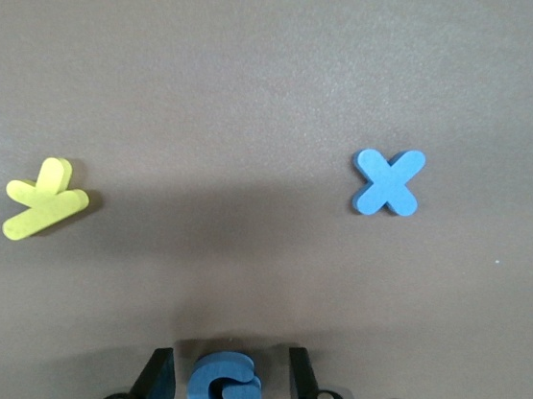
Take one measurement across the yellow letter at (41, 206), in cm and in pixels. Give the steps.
True span ≈ 1.9 cm
Endpoints: (29, 181), (51, 226)
Span in the image = sqrt((51 - 29)^2 + (226 - 181)^2) = 50 px
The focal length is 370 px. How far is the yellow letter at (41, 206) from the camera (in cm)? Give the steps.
Depth = focal length * true span / span in the image = 370 * 1.9 / 50 = 14.1 cm
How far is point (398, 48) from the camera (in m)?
0.13
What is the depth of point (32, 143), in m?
0.14
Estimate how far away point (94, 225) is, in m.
0.15
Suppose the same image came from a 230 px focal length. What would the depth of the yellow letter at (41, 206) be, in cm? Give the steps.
Depth = focal length * true span / span in the image = 230 * 1.9 / 50 = 8.7 cm
